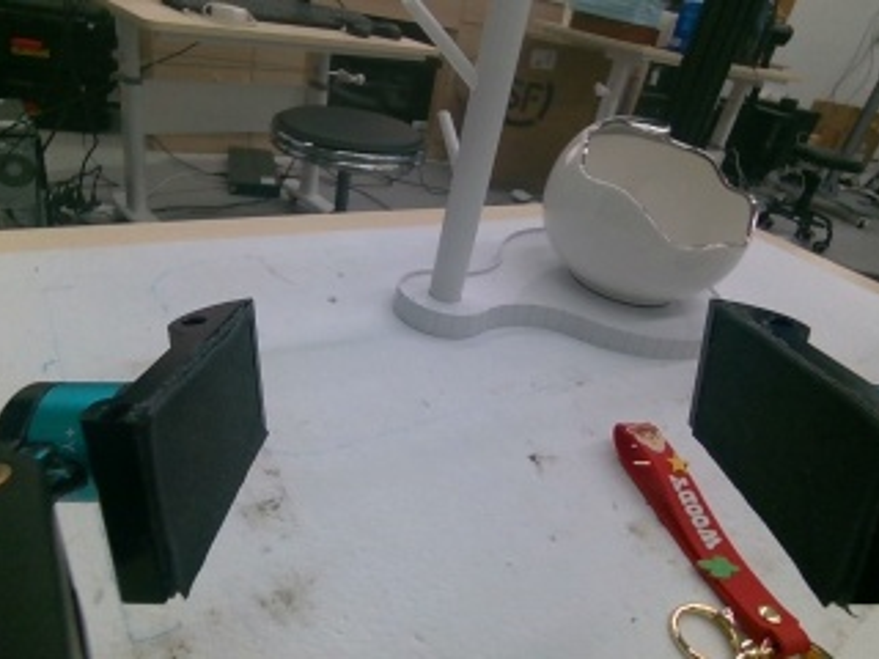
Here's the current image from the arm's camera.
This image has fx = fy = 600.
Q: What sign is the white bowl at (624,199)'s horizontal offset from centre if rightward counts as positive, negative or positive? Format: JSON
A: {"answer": "positive"}
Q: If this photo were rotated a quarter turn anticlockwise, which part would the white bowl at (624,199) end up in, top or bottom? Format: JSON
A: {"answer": "top"}
